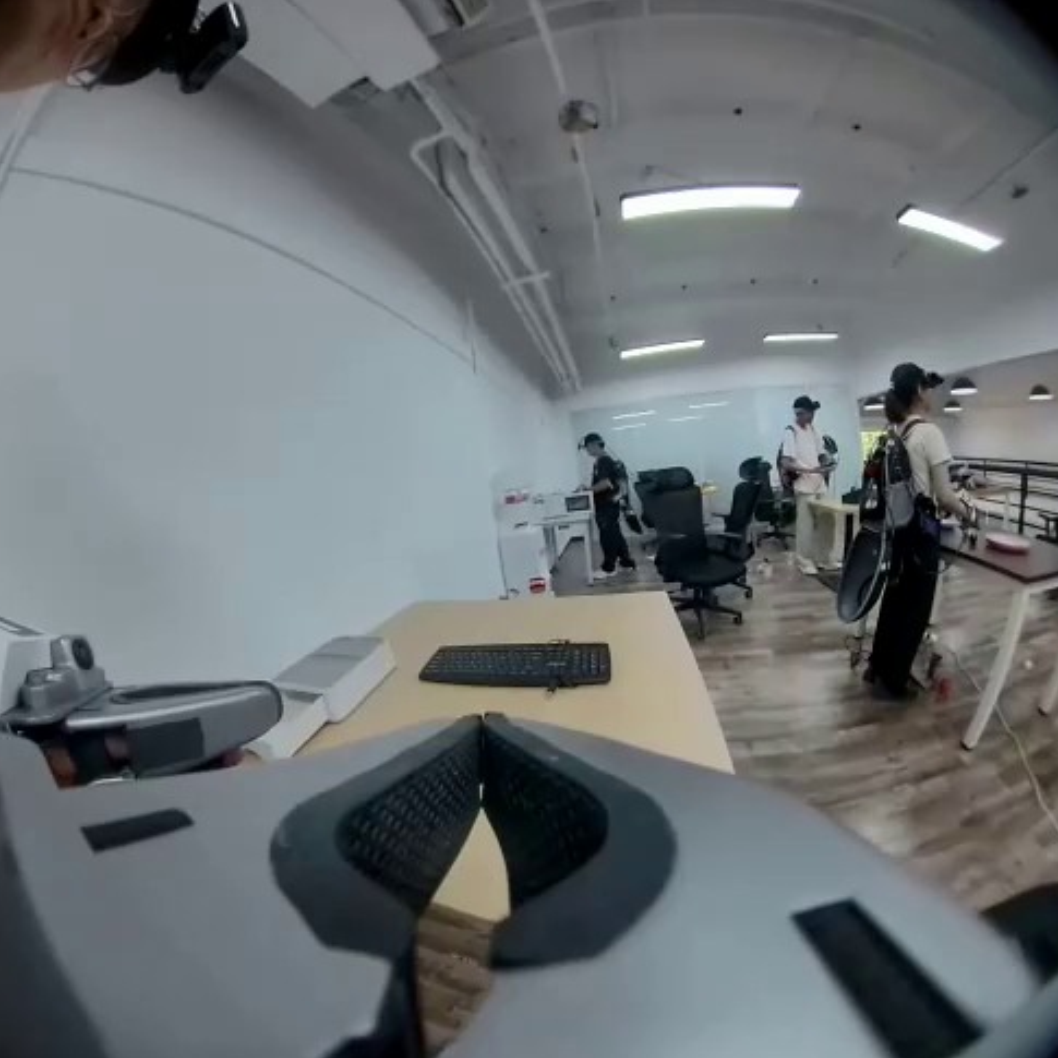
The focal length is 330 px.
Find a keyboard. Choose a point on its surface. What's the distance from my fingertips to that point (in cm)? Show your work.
Where the fingertips would meet: at (469, 707), depth ~ 10.7 cm
Keyboard: at (518, 668), depth ~ 70.1 cm
Forward = object depth - fingertip depth = 70.1 - 10.7 = 59.4 cm
Right of the fingertips ~ 7.0 cm
Down from the fingertips ~ 20.2 cm
Distance = sqrt(forward**2 + right**2 + down**2) = sqrt(59.4**2 + 7.0**2 + 20.2**2) = 63.1 cm
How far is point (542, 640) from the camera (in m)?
0.854
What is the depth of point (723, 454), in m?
4.182
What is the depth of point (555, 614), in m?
1.016
